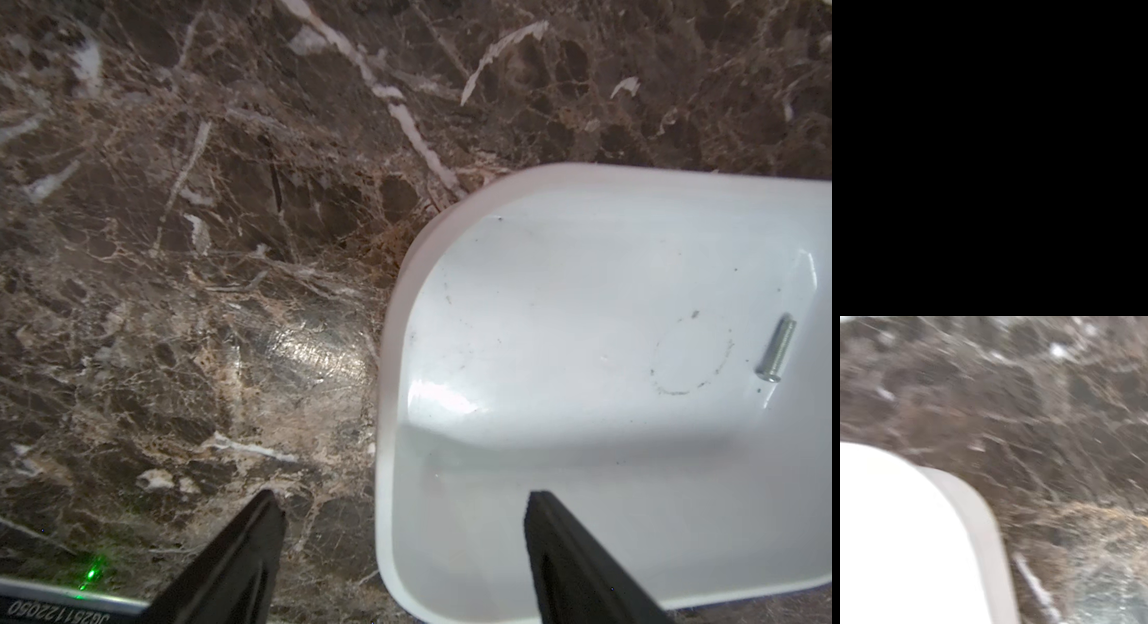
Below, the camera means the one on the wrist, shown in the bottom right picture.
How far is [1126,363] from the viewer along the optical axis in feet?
0.56

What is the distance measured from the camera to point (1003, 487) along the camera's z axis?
195mm

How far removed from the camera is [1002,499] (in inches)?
7.68

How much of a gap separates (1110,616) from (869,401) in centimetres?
16.7

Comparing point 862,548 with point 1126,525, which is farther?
point 862,548

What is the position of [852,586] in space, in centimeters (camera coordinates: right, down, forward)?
(-7.1, 5.9, 22.1)

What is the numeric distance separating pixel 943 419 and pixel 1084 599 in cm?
11.6

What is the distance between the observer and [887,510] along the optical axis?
21.3 cm

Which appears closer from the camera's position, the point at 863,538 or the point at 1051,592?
the point at 1051,592

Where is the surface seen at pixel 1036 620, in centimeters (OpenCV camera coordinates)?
(2.3, 7.6, 19.1)

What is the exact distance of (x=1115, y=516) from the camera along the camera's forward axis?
175 millimetres

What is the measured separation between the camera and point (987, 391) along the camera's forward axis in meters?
0.20

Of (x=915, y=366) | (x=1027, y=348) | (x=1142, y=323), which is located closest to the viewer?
(x=1142, y=323)

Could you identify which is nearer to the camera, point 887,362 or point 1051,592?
point 1051,592

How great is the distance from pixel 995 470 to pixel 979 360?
0.175 ft

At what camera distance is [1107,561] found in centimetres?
17.7

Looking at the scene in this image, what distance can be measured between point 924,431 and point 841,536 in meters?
0.07

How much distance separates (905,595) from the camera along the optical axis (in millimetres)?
212

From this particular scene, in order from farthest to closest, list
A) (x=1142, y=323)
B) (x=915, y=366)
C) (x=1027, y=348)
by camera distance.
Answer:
(x=915, y=366) → (x=1027, y=348) → (x=1142, y=323)

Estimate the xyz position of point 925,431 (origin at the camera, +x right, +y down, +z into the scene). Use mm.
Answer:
(-32, -18, 208)

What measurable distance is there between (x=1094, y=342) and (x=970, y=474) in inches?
3.61

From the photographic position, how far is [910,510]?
20.9 cm
